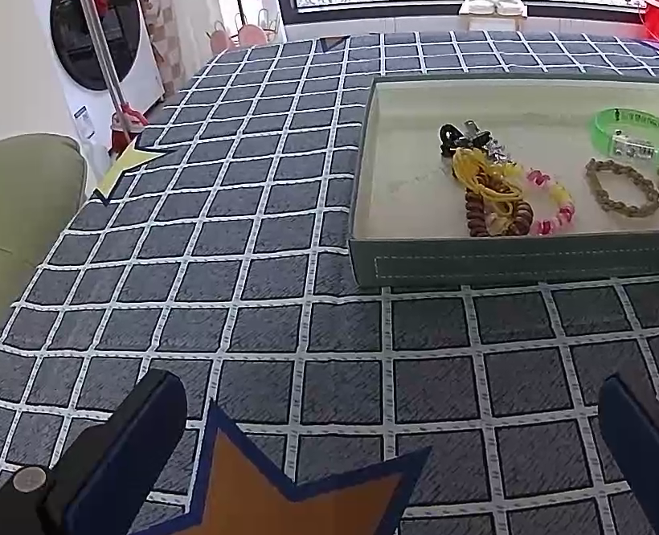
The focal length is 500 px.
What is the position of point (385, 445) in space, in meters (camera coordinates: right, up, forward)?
(0.022, -0.077, 0.203)

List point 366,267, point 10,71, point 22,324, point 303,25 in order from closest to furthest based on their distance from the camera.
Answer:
point 366,267 < point 22,324 < point 10,71 < point 303,25

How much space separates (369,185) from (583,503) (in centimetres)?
23.0

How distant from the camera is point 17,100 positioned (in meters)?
0.89

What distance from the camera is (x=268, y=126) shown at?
43.1 centimetres

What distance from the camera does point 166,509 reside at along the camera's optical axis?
193mm

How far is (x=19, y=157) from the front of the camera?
61.7 cm

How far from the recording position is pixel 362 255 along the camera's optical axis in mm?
254

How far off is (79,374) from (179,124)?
29.0 centimetres

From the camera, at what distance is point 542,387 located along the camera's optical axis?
0.678 ft

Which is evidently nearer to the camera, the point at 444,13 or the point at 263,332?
the point at 263,332

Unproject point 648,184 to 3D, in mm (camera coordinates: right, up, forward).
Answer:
(215, 54, 282)

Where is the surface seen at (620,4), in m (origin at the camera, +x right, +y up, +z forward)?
(1.267, 1.166, 1.695)

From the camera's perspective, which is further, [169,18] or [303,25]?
[303,25]

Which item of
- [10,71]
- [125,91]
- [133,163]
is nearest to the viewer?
[133,163]

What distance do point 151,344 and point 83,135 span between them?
147.7cm

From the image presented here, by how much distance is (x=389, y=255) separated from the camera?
9.85 inches

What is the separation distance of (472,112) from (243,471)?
0.33 metres

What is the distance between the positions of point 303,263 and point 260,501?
0.14 m

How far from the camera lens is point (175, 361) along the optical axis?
25.3 centimetres

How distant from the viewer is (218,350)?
254 mm

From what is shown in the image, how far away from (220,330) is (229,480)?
0.09 metres

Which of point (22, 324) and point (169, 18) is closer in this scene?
point (22, 324)
